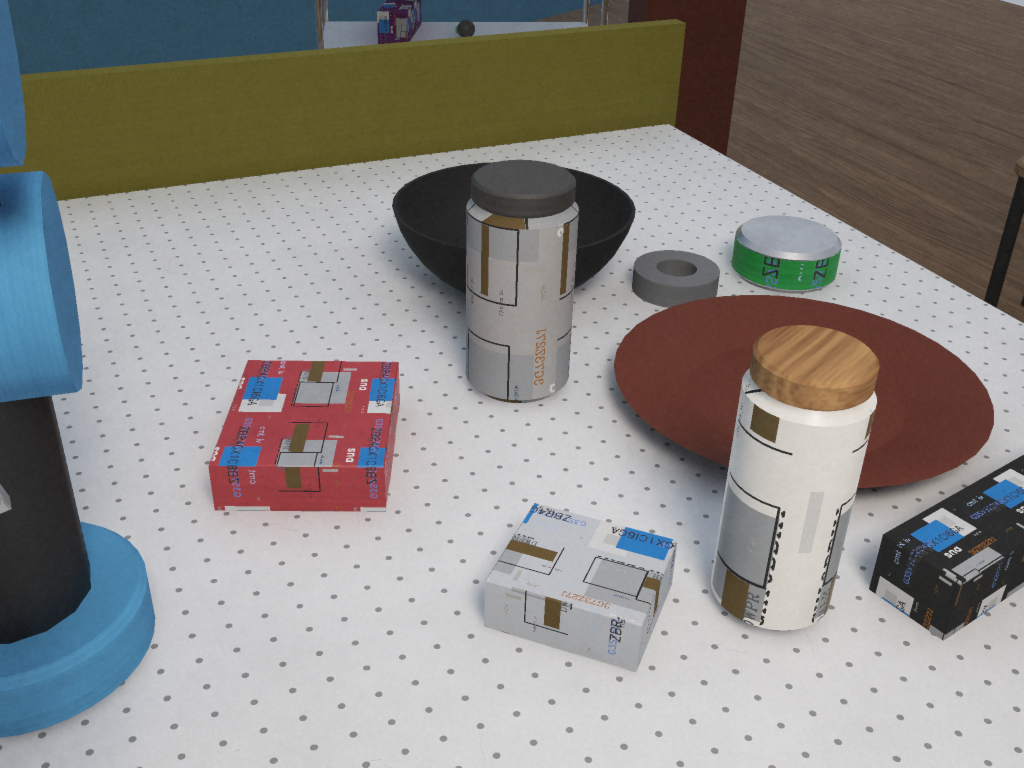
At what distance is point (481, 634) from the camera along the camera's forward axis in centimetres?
53.7

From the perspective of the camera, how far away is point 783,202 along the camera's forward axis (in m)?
1.041

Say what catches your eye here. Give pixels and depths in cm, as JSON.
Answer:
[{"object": "can", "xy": [786, 254], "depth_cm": 85.5}]

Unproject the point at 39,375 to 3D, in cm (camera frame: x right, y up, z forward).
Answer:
(-17.8, 0.3, 41.2)

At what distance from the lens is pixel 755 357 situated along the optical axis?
1.602 feet

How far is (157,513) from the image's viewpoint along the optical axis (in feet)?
2.008

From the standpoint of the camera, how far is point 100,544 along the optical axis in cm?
53.4

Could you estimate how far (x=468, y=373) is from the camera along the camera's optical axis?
72.9 cm

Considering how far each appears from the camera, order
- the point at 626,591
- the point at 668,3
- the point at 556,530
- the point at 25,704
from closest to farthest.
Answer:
the point at 25,704
the point at 626,591
the point at 556,530
the point at 668,3

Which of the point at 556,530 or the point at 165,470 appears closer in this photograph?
the point at 556,530

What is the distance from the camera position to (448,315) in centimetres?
82.5

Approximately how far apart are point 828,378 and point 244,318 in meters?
0.482

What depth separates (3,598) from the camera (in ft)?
1.523

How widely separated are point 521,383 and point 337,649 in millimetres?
239

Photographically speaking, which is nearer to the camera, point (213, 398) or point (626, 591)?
point (626, 591)

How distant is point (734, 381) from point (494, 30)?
2132mm

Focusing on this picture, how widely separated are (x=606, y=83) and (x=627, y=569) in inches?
30.45

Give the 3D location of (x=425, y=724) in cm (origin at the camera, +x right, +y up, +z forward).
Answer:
(-3.9, -15.2, 48.8)
